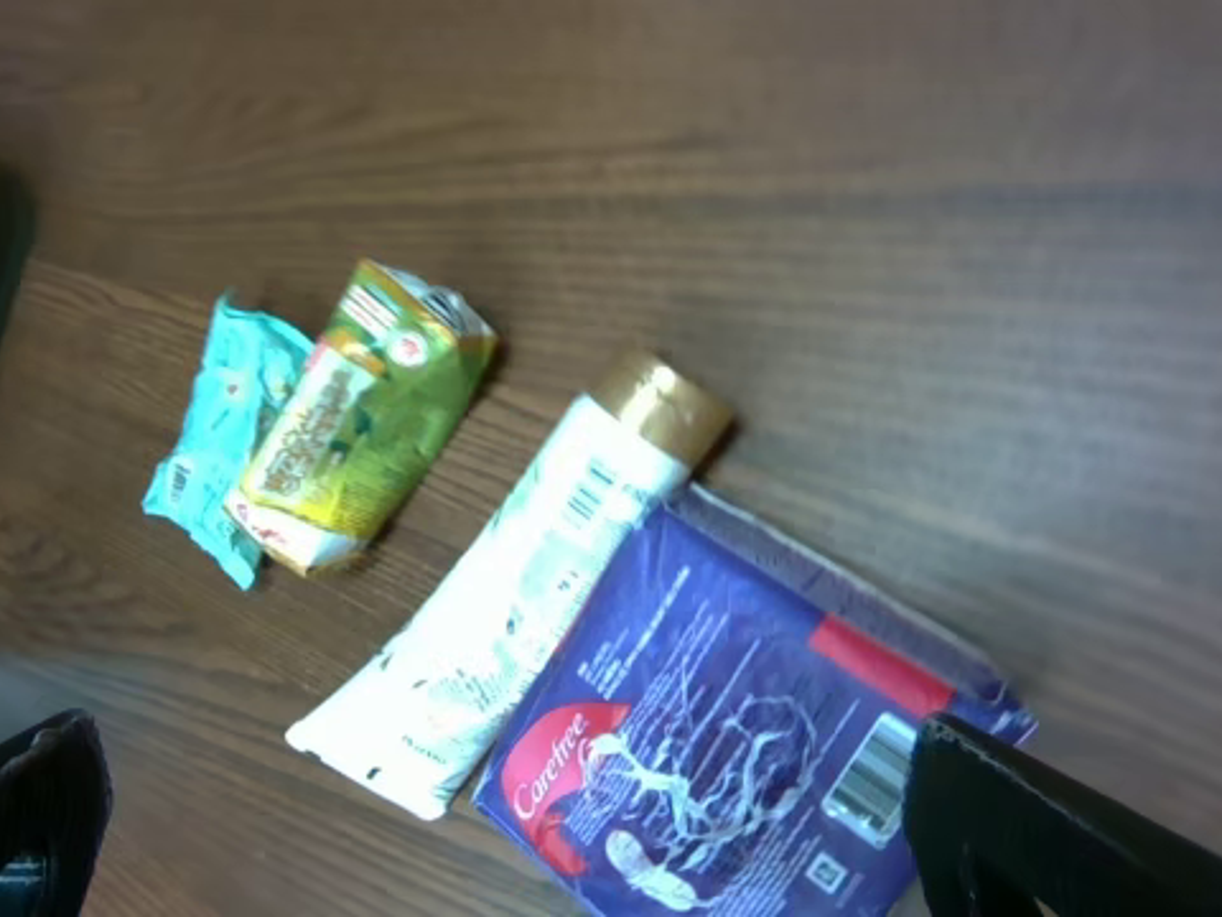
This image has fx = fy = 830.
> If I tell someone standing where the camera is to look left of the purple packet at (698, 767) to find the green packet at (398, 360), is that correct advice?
yes
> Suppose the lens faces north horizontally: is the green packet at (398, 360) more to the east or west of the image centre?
west
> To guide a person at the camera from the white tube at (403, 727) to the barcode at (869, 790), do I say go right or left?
right
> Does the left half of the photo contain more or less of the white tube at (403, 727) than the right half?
more
